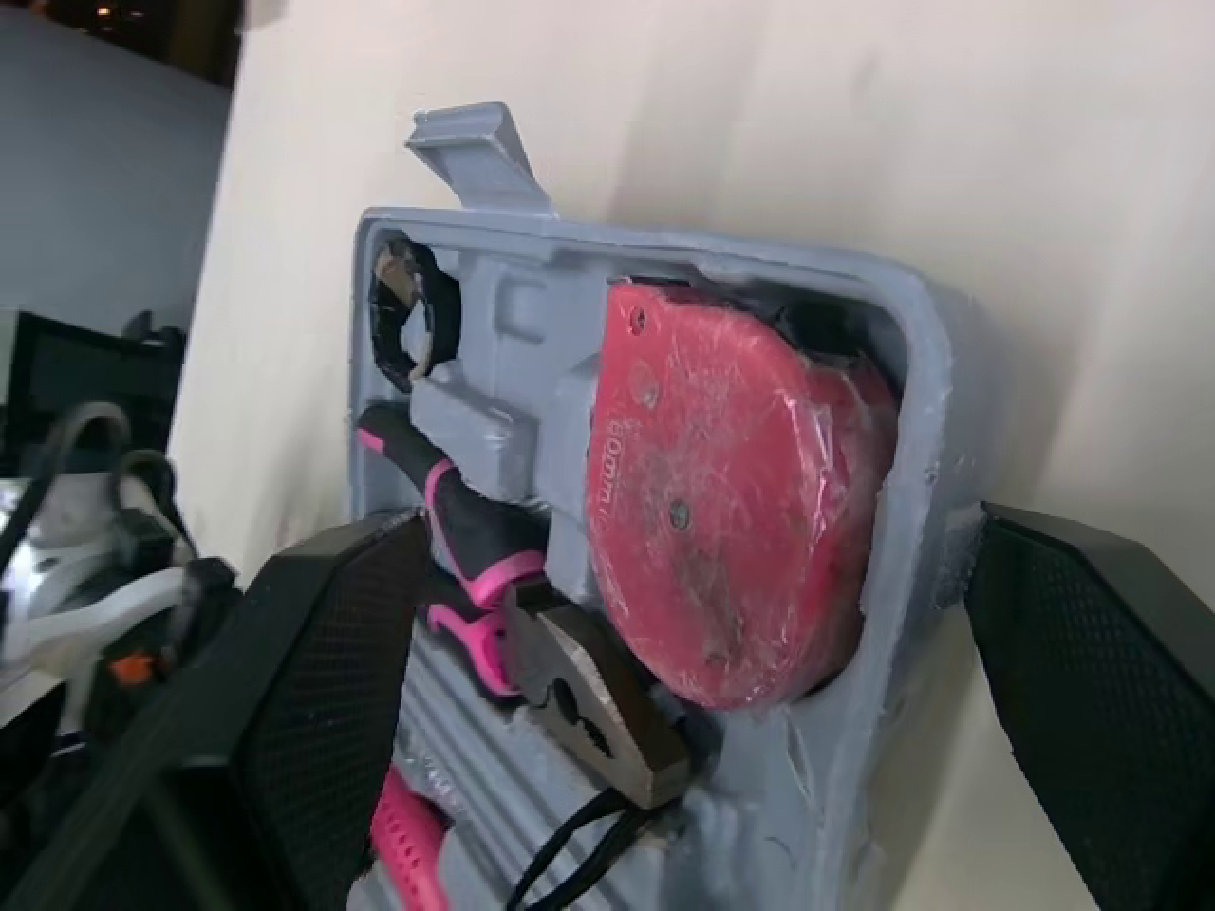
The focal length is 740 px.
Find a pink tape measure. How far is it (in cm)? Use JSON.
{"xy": [731, 513], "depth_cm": 9.5}
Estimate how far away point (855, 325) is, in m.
0.097
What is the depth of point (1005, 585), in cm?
8.4
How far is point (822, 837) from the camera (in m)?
0.101
